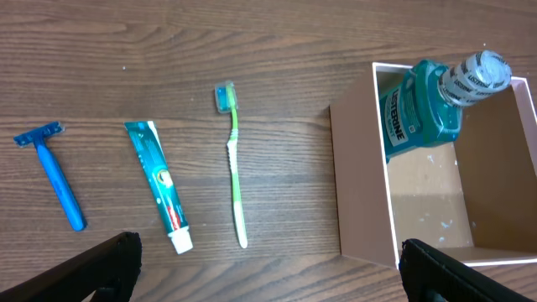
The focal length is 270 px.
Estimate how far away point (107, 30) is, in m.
0.321
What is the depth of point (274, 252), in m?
0.295
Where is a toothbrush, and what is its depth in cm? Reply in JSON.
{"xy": [224, 88], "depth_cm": 31.7}
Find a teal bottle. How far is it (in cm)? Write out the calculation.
Location: (422, 105)
Edges: (432, 60), (456, 138)
Apparent size = √((456 − 432)² + (138 − 60)²) = 82 px
Actual size ≈ 7.0 cm
Depth = focal length × actual size ÷ apparent size = 270 × 7.0 ÷ 82 = 23.0 cm
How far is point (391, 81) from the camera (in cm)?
28.0
